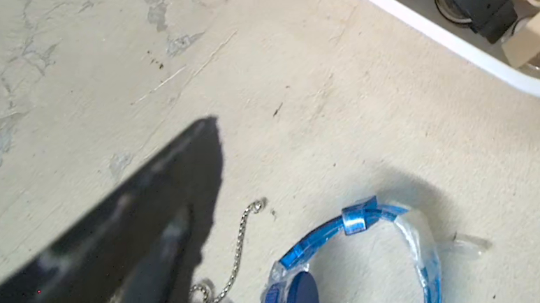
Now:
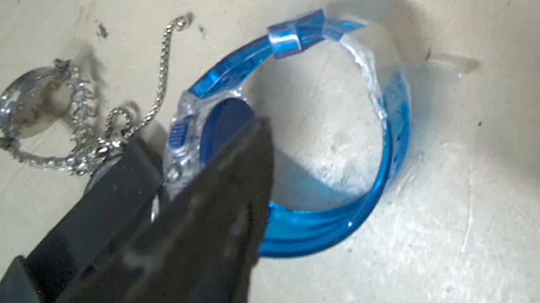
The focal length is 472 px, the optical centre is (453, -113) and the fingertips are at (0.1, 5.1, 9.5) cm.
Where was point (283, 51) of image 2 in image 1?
[352, 230]
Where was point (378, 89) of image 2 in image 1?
[422, 263]
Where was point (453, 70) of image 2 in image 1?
[474, 249]
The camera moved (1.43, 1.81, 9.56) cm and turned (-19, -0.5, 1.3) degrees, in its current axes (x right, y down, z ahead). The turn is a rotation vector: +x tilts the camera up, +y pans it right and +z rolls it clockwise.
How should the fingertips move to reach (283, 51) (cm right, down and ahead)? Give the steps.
In image 1: (352, 230)
Lens distortion: small
With the camera's turn undone = (352, 230) rotated by (19, 0.5, -1.3) degrees = (377, 33)
Shift in x = 377 - 283 = 94 px
Pixels from centre = 377 - 453 = -76 px
Depth = (focal length * move right - pixels from centre * move ahead) / shift = (472 * 1.43 - (-76) * 9.56) / 94 = (674.96 - (-726.56)) / 94 = 1401.52 / 94 = 14.9 cm
Right of the camera ≈ -5.4 cm
Down from the camera ≈ 4.8 cm
Offset = (right, down, depth) - fingertips = (-5.4, 4.8, 14.9) - (0.1, 5.1, 9.5) = (-5.5, -0.3, 5.4) cm
Between the fingers? no
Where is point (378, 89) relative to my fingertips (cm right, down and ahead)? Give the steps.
In image 1: (422, 263)
Lens distortion: small
With the camera's turn undone = (422, 263) rotated by (19, 0.5, -1.3) degrees = (437, 55)
Shift in x = 437 - 378 = 59 px
Pixels from centre = 437 - 453 = -16 px
Depth = (focal length * move right - pixels from centre * move ahead) / shift = (472 * 1.43 - (-16) * 9.56) / 59 = (674.96 - (-152.96)) / 59 = 827.92 / 59 = 14.0 cm
Right of the camera ≈ -2.2 cm
Down from the camera ≈ 5.6 cm
Offset = (right, down, depth) - fingertips = (-2.2, 5.6, 14.0) - (0.1, 5.1, 9.5) = (-2.3, 0.5, 4.5) cm
Between the fingers? no
